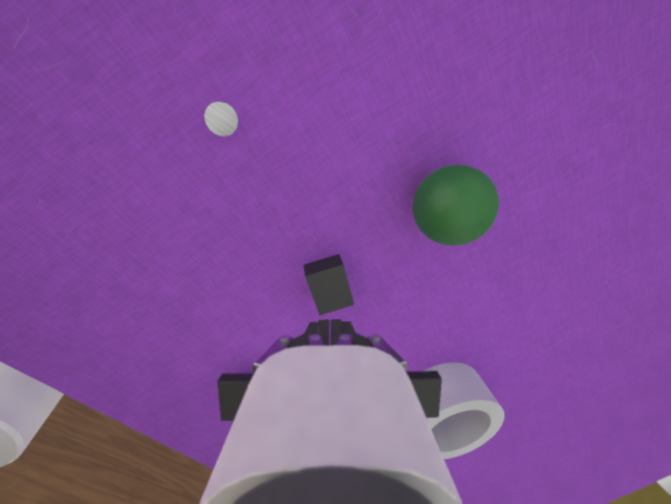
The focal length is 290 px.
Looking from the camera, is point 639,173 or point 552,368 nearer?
point 639,173

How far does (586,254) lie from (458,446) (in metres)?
0.255

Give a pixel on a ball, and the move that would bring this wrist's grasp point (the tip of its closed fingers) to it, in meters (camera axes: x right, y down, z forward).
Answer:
[455, 205], offset (0.078, -0.075, 0.011)

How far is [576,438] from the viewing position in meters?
0.496

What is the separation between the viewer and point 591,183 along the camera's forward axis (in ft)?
0.831

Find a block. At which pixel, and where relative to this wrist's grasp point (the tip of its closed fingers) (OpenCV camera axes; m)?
[328, 285], offset (-0.002, -0.020, 0.064)

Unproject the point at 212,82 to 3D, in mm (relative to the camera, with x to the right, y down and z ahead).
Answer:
(-73, -100, 172)

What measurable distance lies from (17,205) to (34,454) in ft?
1.474

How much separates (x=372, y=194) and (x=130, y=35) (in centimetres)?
17.0

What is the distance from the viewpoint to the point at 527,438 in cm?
46.5

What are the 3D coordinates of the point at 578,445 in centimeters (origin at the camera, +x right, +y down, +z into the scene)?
(42.6, 34.0, 51.2)

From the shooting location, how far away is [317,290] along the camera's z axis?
0.235m

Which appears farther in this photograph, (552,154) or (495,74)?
(552,154)

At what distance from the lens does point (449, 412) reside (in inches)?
11.76

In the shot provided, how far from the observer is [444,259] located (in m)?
0.265

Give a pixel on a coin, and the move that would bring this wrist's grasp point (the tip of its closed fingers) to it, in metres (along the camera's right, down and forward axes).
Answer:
(221, 119), offset (-0.067, -0.128, 0.010)

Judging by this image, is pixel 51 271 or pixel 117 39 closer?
pixel 117 39

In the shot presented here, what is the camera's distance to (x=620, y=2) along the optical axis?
19.0cm

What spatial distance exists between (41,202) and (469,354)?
403 millimetres

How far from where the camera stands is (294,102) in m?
0.185
